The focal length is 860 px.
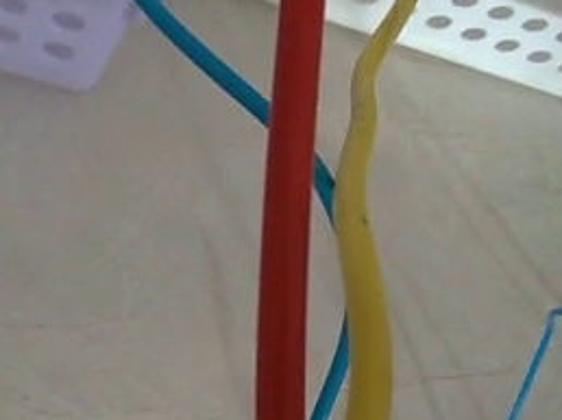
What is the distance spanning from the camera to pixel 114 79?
0.265m

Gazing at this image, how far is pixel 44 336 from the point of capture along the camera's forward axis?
0.227 m

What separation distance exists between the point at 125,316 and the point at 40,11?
84 mm

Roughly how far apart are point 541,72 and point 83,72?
176 mm

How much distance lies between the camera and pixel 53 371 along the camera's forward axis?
0.224m

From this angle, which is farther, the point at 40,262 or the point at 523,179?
the point at 523,179

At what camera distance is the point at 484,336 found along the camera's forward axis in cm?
28.7

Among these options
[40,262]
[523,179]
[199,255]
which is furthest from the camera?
[523,179]

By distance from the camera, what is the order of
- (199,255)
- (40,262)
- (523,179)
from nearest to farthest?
(40,262)
(199,255)
(523,179)

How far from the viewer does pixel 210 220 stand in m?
0.261

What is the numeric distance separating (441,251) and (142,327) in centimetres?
11.0

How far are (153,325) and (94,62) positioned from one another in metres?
0.076

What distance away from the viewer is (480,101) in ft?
1.076

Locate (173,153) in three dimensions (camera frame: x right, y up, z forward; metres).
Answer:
(-0.033, 0.017, 0.264)

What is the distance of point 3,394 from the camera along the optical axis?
0.217 m

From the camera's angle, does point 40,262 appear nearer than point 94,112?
Yes

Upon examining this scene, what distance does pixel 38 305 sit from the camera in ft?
0.751

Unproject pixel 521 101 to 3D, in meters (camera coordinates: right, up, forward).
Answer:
(0.094, 0.043, 0.337)

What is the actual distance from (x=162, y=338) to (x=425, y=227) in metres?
0.103

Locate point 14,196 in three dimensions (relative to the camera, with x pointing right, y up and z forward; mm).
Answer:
(-74, 3, 238)

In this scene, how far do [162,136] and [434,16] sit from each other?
105mm

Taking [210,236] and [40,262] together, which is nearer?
[40,262]

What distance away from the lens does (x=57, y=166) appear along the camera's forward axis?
9.71 inches
